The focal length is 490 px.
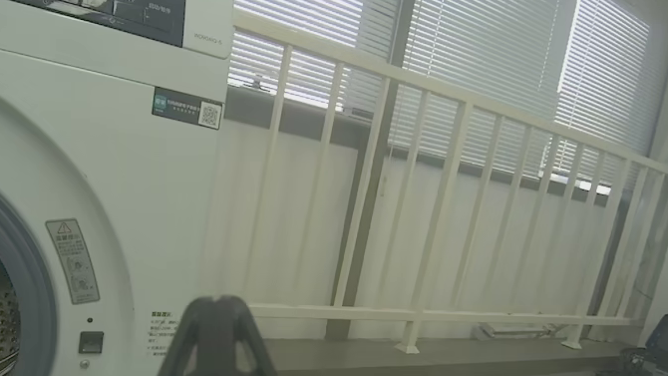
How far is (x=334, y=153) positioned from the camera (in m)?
1.74

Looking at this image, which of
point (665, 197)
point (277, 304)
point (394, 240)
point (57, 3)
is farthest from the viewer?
point (665, 197)

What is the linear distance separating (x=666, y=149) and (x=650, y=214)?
39.4 centimetres

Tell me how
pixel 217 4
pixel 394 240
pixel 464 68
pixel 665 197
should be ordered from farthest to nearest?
pixel 665 197, pixel 464 68, pixel 394 240, pixel 217 4

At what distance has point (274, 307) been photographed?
1.61 metres

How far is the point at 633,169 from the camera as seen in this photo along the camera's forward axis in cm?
291.7

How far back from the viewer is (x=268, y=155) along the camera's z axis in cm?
156.2

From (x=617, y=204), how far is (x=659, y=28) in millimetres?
1006

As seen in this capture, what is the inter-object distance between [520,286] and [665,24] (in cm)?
173.7

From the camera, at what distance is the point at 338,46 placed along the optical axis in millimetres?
1647

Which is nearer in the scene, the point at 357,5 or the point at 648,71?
the point at 357,5

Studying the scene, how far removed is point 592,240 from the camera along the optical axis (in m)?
2.78

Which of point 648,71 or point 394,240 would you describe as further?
point 648,71

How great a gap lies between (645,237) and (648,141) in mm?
545

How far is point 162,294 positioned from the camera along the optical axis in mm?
437

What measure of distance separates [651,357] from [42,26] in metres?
3.08

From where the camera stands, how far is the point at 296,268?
1.69 metres

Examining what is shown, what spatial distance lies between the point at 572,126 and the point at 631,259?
89.1 centimetres

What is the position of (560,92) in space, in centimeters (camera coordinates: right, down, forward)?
(105.6, -43.9, 265.9)

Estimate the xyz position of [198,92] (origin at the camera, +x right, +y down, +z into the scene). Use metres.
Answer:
(-0.123, -0.088, 0.450)

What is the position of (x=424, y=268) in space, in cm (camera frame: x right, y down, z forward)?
(35.1, 32.7, 202.9)

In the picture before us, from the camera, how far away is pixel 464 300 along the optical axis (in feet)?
7.36

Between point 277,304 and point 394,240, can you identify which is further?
point 394,240
